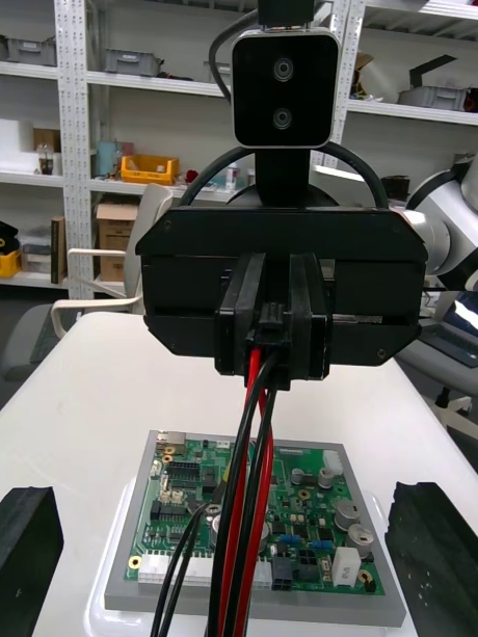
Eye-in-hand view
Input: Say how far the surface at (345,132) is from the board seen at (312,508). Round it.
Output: 290 cm
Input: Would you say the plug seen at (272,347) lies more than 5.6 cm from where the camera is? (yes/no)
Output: Yes
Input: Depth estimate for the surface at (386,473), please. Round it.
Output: 59 cm
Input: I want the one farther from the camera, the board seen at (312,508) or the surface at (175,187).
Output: The surface at (175,187)
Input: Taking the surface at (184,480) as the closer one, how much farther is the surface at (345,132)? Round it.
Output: 242 cm
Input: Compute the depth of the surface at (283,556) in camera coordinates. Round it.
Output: 28 cm
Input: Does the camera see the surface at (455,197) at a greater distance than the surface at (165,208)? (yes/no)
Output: No
